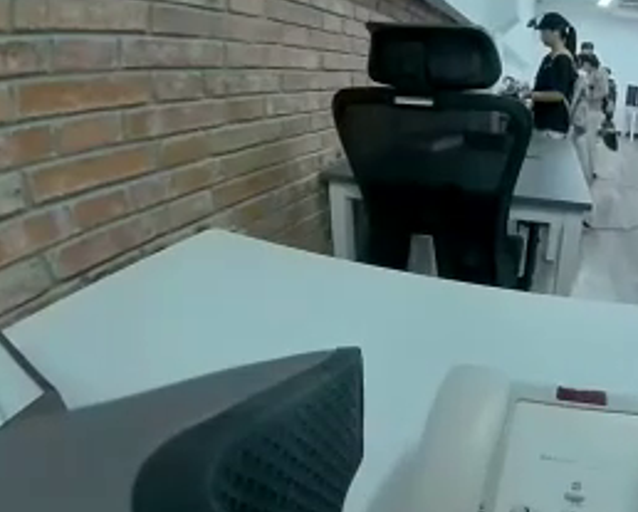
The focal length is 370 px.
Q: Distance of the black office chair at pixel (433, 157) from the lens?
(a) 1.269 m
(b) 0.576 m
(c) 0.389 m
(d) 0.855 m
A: d
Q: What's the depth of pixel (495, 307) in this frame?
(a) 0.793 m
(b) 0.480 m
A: b
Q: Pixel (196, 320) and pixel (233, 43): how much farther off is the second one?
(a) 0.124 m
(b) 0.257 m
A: b
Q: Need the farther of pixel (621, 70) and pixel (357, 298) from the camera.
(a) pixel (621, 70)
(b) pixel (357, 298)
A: a
